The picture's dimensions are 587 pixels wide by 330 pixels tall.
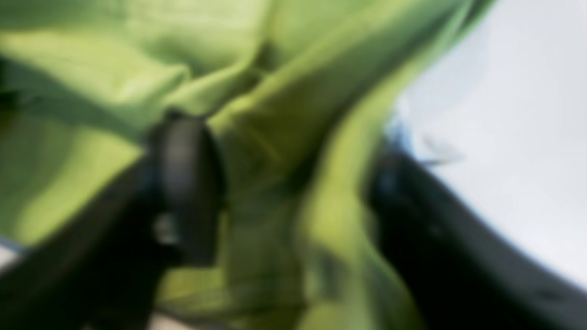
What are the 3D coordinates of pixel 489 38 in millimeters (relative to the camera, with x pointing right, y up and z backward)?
(76, 49, -145)

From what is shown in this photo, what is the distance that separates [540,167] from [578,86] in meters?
0.033

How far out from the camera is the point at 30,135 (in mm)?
133

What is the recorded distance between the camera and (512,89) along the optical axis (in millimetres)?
143

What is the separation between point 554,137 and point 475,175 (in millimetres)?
32

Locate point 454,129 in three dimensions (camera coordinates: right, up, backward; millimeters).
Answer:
(62, 14, -144)

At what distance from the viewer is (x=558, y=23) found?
143mm

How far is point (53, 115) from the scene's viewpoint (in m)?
0.133

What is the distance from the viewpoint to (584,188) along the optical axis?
13.7 cm

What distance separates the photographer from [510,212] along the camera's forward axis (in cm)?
13.8

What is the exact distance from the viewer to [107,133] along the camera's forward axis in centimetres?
13.0

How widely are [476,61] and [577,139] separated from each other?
0.153ft

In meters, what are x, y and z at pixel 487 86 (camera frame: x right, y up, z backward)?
(0.075, 0.030, -0.144)

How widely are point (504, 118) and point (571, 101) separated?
24 mm

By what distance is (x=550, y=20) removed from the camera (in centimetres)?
14.3

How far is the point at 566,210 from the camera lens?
13.7 centimetres
